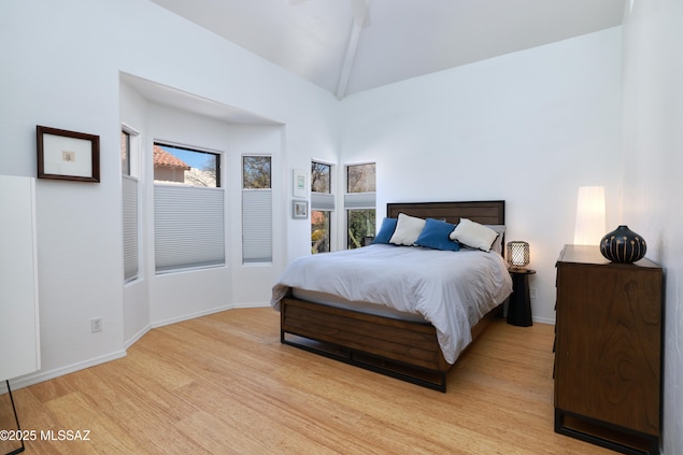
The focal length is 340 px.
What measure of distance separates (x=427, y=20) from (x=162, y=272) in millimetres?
4244

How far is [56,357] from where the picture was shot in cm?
256

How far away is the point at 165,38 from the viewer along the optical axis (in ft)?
10.6

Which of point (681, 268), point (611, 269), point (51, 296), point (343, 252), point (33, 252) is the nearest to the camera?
point (681, 268)

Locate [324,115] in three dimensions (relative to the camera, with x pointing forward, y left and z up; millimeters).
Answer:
(5181, 264, 1725)

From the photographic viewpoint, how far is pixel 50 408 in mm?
2115

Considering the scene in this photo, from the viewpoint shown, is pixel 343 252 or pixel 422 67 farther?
pixel 422 67

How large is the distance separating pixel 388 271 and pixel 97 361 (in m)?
2.48

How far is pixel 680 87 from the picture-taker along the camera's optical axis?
143cm

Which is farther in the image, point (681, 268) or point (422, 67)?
point (422, 67)

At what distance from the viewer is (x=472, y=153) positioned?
14.0 feet

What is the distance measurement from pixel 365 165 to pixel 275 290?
9.38 ft

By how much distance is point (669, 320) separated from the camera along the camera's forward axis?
1495 millimetres

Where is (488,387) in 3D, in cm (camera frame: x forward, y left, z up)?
(233, -102, -111)

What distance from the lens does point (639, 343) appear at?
1610mm

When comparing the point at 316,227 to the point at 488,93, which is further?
the point at 316,227

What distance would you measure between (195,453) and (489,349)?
2456mm

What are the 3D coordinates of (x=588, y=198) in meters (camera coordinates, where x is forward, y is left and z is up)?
(3.36, -2.48, 0.29)

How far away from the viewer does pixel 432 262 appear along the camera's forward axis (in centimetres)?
273

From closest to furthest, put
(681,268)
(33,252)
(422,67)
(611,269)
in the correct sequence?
(681,268), (611,269), (33,252), (422,67)

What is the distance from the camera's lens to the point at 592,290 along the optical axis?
172 cm

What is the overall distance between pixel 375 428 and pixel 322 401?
1.38 ft

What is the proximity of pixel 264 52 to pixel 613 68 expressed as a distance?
3856 mm
